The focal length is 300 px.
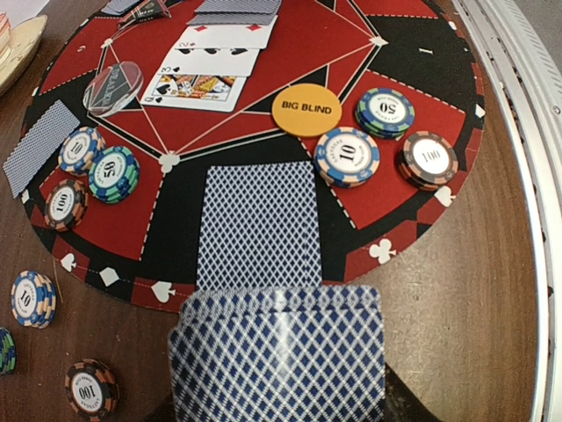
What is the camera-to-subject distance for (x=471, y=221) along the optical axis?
0.562ft

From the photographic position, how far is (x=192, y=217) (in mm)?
177

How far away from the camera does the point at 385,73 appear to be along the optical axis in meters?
0.21

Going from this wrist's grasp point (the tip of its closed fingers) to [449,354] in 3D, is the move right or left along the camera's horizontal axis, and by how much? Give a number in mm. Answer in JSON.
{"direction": "right", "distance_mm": 94}

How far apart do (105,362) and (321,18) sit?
33.4 cm

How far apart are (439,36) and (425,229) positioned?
0.684ft

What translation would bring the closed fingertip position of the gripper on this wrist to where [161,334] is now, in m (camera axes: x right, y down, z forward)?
(-0.078, 0.016, 0.064)

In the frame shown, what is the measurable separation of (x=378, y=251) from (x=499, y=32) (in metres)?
0.32

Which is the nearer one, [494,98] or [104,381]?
[104,381]

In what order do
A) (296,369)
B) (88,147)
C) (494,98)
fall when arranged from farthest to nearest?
(494,98) > (88,147) > (296,369)

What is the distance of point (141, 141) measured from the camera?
0.651 feet

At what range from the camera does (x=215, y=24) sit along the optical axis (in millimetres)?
232

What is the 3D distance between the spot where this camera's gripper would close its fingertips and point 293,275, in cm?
7.1

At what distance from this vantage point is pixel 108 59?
0.24m

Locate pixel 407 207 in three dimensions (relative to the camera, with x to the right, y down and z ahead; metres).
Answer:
(0.074, -0.007, 0.174)

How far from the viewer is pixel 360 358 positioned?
6.9 cm

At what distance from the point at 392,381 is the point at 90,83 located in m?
0.33

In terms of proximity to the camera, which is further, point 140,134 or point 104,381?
point 140,134

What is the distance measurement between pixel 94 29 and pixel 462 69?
0.42 metres

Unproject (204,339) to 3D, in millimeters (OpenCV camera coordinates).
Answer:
(-20, 28, 64)

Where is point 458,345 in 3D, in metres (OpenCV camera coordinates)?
(0.102, 0.075, 0.147)

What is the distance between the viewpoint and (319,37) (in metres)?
0.23

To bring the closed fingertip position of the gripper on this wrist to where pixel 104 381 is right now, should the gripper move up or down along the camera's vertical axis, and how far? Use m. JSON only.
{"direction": "down", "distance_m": 0.045}

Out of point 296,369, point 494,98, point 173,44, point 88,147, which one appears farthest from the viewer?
point 173,44

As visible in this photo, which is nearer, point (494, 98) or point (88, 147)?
point (88, 147)

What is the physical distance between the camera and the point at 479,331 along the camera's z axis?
0.487 ft

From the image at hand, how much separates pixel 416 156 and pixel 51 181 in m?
0.28
